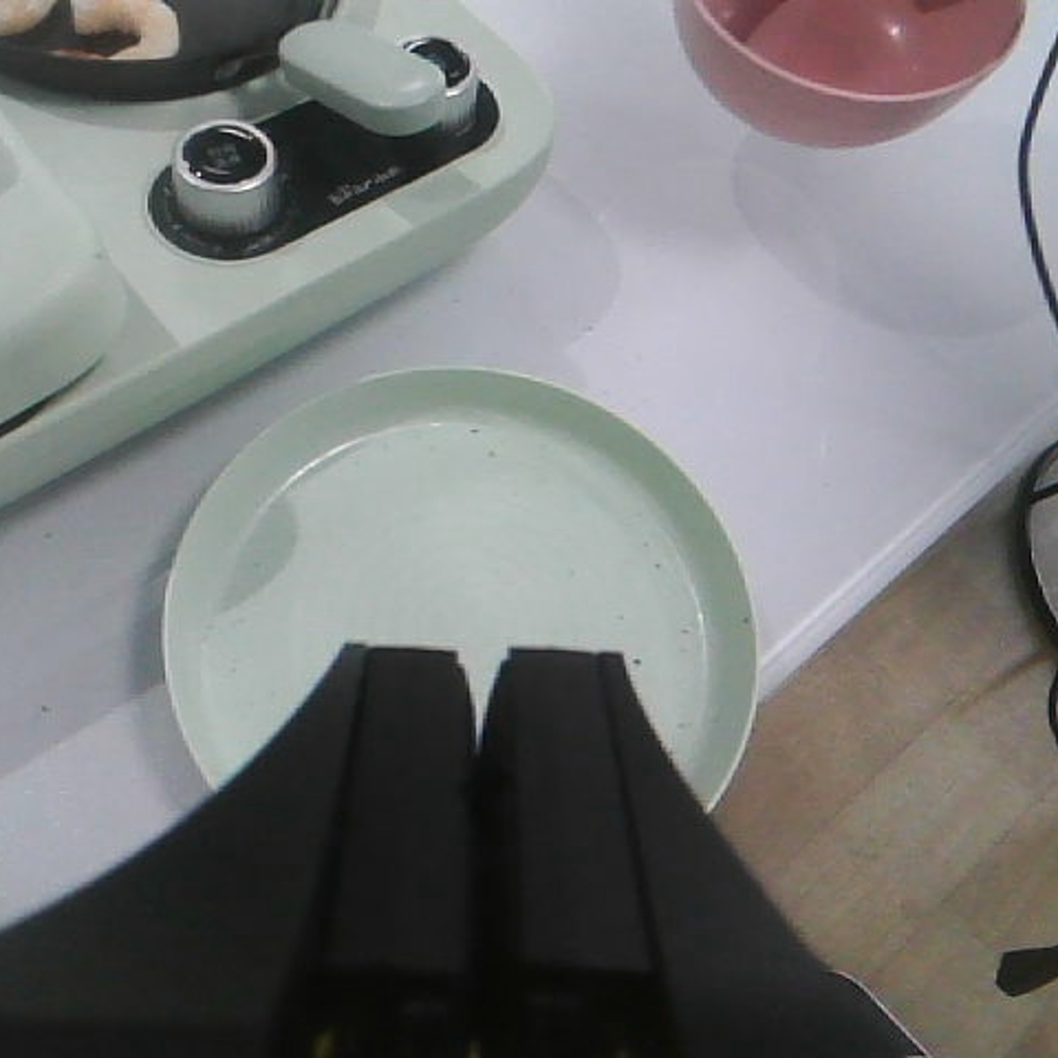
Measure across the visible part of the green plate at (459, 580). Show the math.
Physical size ≈ 18.5 cm
Opposite edges: (170, 570), (747, 596)
Size in pixels = √((747 - 170)² + (596 - 570)²) = 578 px
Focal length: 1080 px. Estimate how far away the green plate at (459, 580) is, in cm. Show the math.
Depth = focal length · physical size / size in pixels = 1080 · 18.5 / 578 = 34.6 cm
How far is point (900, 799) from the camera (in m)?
1.217
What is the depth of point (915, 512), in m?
0.407
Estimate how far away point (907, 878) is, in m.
1.173
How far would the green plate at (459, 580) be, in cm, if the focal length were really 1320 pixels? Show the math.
Depth = focal length · physical size / size in pixels = 1320 · 18.5 / 578 = 42.2 cm
